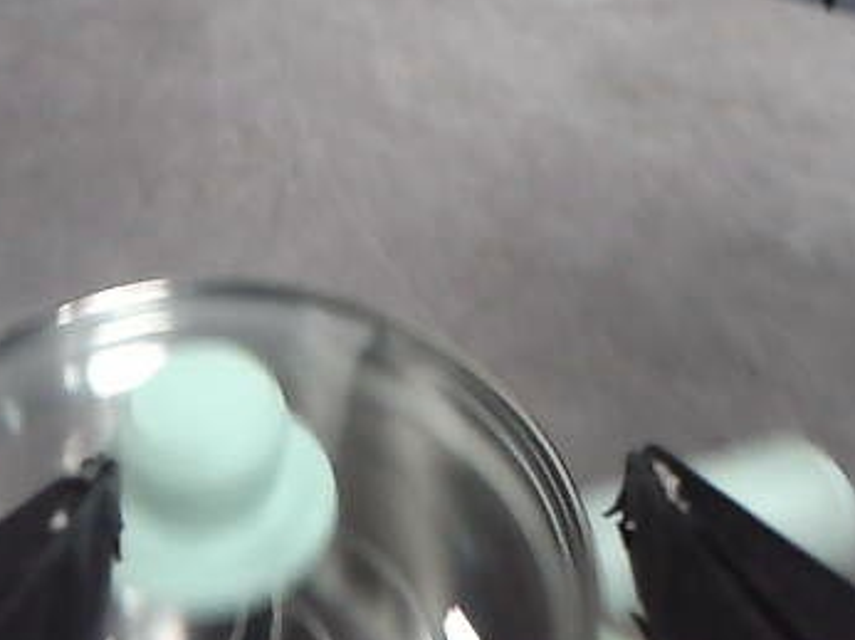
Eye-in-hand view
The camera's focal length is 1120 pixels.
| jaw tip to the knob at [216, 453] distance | 9 centimeters |
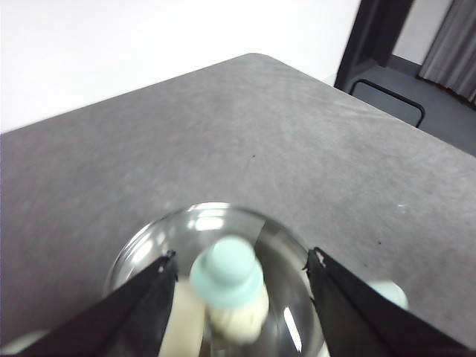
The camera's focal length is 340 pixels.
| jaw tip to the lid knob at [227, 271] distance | 9 centimeters |
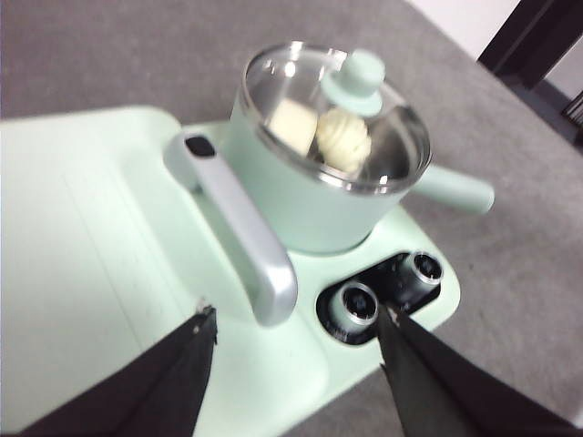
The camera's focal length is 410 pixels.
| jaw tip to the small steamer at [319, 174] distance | 15 centimeters |
